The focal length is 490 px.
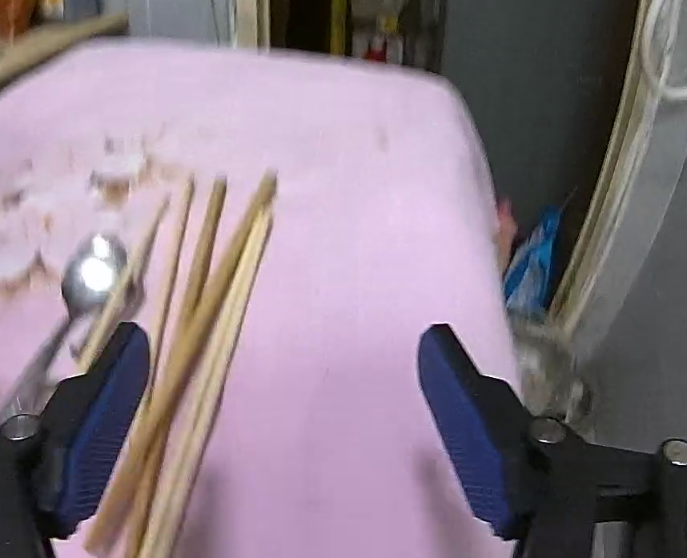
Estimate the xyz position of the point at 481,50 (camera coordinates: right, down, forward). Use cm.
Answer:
(33.6, -51.3, 102.7)

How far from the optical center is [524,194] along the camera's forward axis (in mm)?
1255

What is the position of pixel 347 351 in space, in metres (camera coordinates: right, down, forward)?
(0.002, 0.030, 0.205)

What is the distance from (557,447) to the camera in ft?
0.256

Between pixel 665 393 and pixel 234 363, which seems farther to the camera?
pixel 665 393

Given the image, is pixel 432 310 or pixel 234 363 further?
pixel 432 310

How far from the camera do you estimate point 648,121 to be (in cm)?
71.8

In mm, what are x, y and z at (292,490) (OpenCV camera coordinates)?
(-15, 73, 158)

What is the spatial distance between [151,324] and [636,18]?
0.894m

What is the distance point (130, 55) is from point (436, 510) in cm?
55.0

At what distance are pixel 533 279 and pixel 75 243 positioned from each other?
108.5 cm

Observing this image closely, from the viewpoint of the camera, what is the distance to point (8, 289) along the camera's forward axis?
0.698ft

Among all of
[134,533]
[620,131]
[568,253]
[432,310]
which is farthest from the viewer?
[568,253]

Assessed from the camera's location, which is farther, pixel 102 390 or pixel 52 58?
pixel 52 58

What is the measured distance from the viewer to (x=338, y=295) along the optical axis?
22.8 cm

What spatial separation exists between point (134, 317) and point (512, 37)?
3.565 feet

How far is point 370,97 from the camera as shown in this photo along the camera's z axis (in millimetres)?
430

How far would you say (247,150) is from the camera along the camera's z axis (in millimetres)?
339

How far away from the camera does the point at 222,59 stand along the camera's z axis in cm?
47.5

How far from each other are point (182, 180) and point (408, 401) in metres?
0.208

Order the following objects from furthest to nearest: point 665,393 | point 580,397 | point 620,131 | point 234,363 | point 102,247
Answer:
point 580,397, point 620,131, point 665,393, point 102,247, point 234,363

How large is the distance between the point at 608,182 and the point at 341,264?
82.4 centimetres

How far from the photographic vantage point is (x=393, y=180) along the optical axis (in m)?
0.309
